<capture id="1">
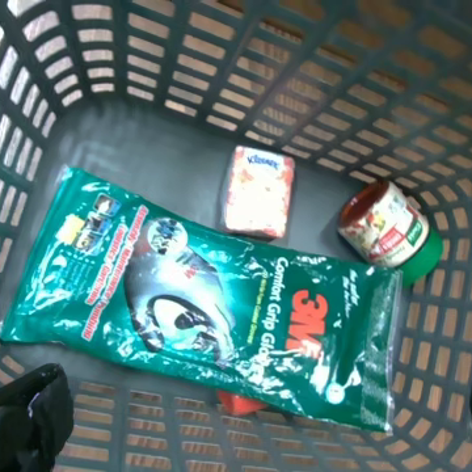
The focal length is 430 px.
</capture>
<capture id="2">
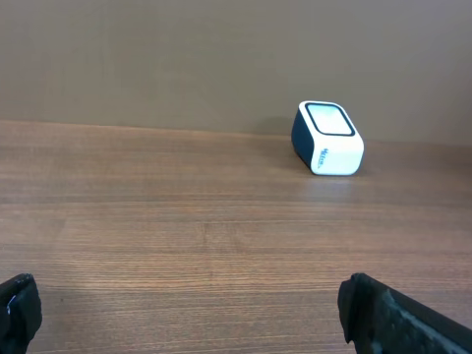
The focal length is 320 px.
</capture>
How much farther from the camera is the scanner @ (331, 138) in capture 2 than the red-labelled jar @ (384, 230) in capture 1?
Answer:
13.8 cm
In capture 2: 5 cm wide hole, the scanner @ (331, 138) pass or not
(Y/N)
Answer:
N
